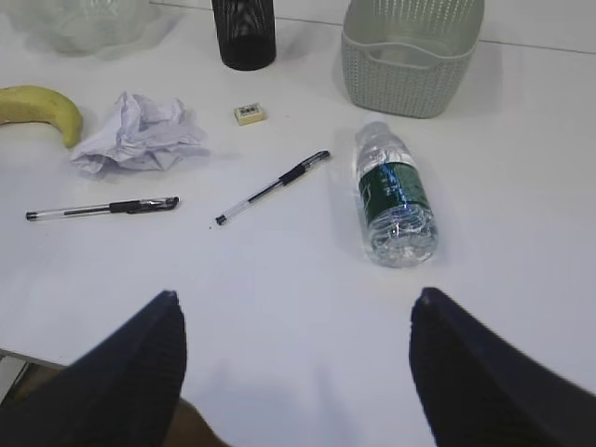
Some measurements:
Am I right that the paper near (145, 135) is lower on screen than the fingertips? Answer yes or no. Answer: no
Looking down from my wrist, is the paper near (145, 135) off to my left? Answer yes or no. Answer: yes
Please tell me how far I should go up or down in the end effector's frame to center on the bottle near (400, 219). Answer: 0.096 m down
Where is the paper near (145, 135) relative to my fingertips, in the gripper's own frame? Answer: 0.143 m left / 0.051 m down / 0.346 m forward
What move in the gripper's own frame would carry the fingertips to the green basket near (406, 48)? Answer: 0.124 m right / 0.024 m up / 0.405 m forward
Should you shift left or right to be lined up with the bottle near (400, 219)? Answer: right
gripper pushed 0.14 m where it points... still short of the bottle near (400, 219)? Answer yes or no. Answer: yes
